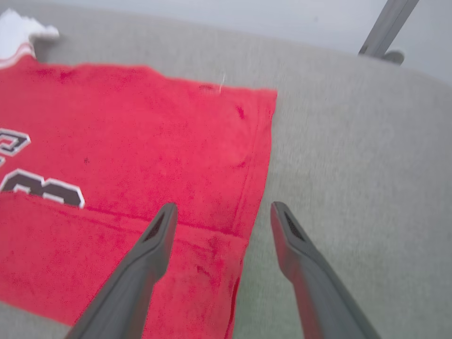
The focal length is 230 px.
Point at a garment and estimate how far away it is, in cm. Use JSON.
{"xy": [113, 139], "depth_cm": 23.5}
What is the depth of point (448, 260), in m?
0.20
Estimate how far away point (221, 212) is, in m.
0.20
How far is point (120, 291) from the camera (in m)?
0.07
